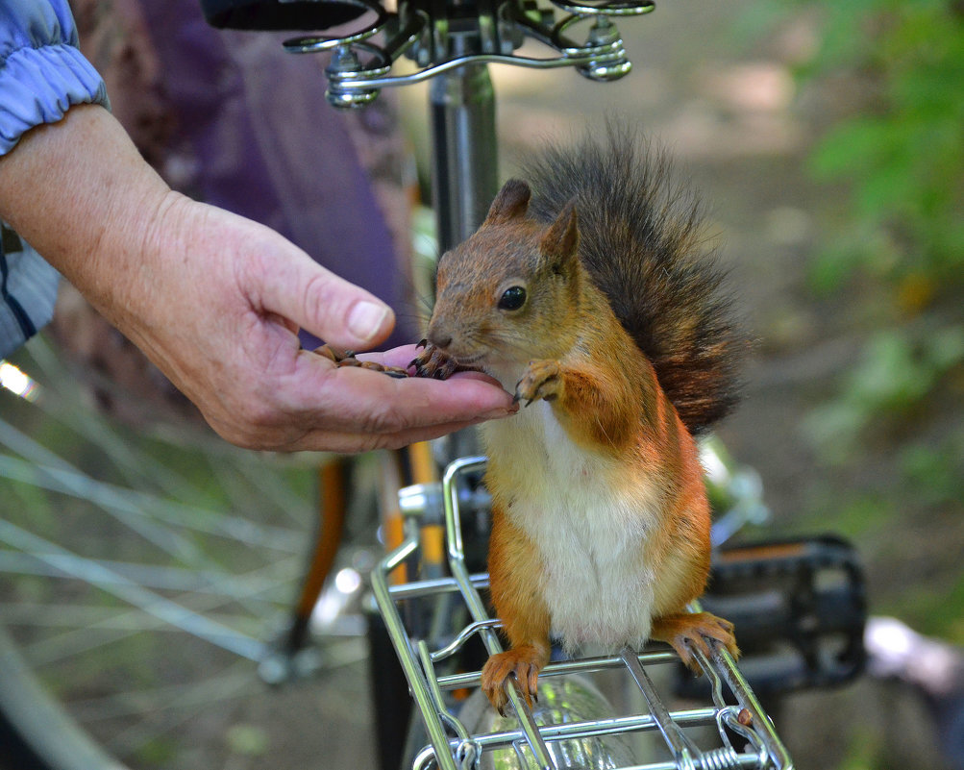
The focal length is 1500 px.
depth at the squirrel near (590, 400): 56.6 cm.
